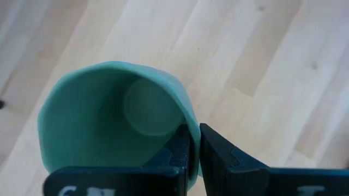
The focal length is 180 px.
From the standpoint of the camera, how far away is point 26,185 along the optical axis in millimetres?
263

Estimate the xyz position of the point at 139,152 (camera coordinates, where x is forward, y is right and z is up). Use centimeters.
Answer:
(15.4, -3.2, -4.6)

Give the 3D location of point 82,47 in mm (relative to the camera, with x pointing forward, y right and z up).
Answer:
(260, -140, 79)

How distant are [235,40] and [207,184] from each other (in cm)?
24.1

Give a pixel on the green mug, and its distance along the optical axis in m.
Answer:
(115, 122), 0.161 m

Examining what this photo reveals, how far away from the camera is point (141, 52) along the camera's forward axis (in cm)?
26.4

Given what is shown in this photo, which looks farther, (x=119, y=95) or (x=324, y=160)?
(x=324, y=160)

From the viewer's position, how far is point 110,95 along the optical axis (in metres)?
0.149

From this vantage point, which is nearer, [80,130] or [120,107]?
[80,130]

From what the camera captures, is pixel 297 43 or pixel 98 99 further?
pixel 297 43

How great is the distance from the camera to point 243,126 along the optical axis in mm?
272

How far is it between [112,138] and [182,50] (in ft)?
0.560

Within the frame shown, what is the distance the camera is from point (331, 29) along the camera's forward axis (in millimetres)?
274

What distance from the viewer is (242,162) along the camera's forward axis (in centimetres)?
6.1

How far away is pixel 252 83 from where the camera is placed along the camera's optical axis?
27.1 centimetres

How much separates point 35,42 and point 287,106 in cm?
39.5

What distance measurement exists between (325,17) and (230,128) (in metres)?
0.228

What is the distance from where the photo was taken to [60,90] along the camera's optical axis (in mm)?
100
